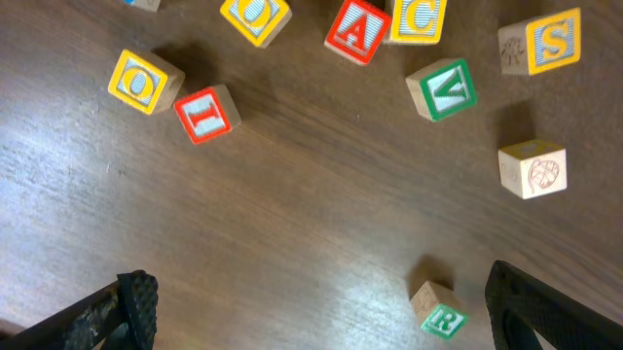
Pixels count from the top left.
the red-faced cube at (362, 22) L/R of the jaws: right
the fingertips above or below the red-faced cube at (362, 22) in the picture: below
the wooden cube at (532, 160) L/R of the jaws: right
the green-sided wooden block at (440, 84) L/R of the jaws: right
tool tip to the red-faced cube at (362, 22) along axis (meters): 0.136
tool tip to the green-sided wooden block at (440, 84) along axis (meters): 0.132
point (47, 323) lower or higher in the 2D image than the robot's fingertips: lower
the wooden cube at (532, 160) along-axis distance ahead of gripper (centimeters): 12.5
